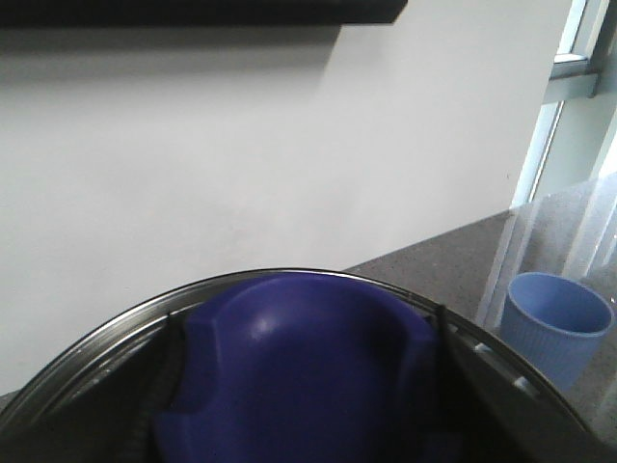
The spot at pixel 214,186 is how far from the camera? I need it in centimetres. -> Around 43.5 centimetres
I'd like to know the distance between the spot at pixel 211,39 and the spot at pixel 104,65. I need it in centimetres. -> Around 8.4 centimetres
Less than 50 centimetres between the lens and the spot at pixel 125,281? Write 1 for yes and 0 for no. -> 1
